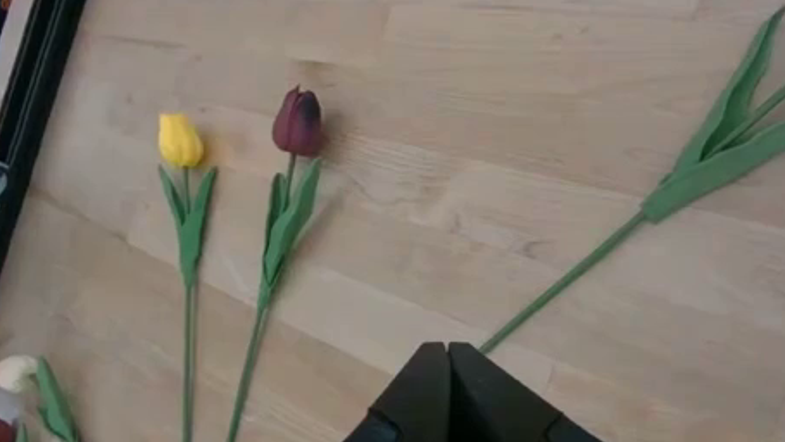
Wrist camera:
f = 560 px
Viewing this image upside down (turned, not mirrored), which side of the yellow tulip seen at [178, 135] is the dark red tulip seen at [297, 126] on, right or left?
Answer: Left.
To centre the green stem seen at [634, 221] in the photo, should the green stem seen at [634, 221] be slid right or left, as seen from the camera?
Answer: Left.
Is the green stem seen at [634, 221] the wrong answer to 'which is more to the left in this image, the green stem seen at [634, 221] or the yellow tulip seen at [178, 135]?'
Answer: Yes.
For a time-of-flight sensor at the lens, would the green stem seen at [634, 221] or the yellow tulip seen at [178, 135] return its echo later? Answer the yellow tulip seen at [178, 135] or the green stem seen at [634, 221].
Answer: The yellow tulip.
